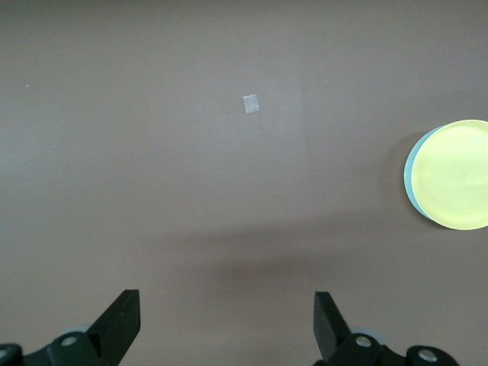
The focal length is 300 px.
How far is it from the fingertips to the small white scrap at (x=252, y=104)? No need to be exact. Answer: roughly 420 millimetres
